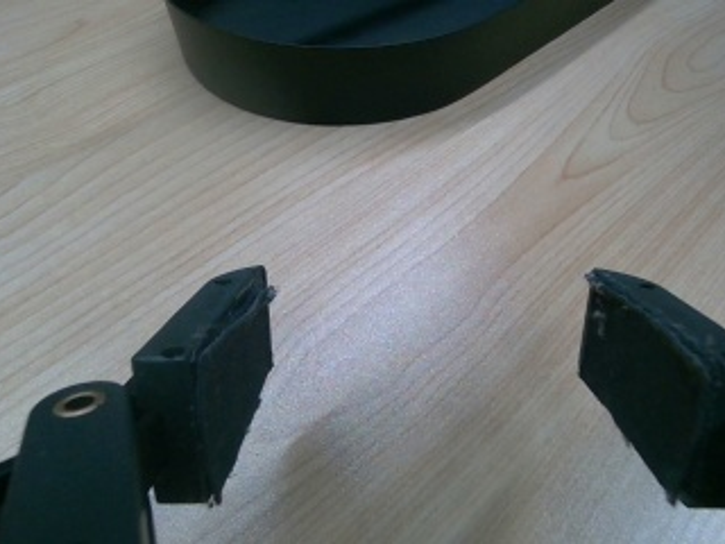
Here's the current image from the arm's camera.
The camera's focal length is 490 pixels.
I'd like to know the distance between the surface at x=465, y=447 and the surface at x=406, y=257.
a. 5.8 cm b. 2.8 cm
a
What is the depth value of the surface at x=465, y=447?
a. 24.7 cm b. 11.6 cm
b
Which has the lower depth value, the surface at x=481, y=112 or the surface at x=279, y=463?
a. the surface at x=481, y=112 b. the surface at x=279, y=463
b
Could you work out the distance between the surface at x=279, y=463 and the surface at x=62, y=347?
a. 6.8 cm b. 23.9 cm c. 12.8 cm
a
